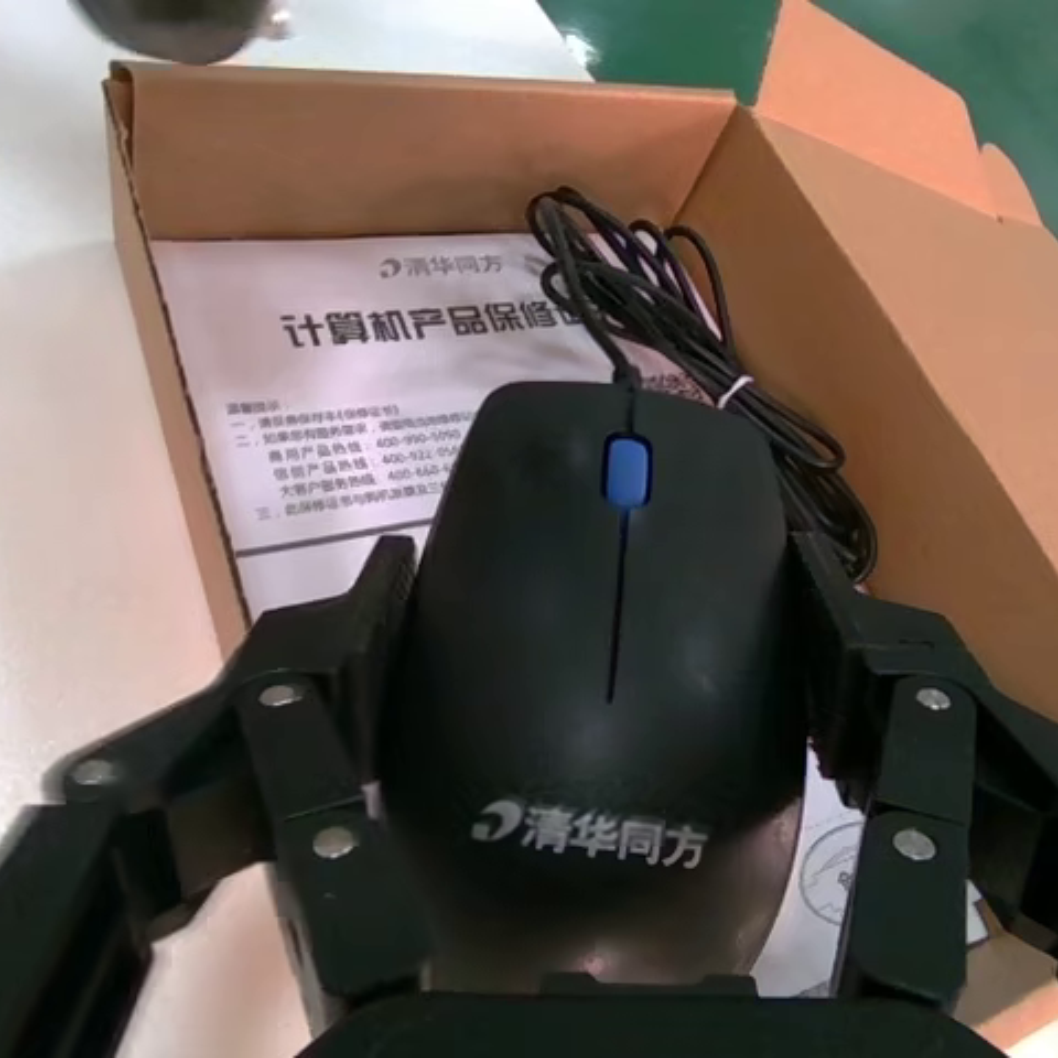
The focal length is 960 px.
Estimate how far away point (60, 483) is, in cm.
21.9
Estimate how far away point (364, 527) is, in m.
0.232
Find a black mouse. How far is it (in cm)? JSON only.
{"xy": [591, 717], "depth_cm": 12.1}
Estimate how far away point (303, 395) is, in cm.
24.6
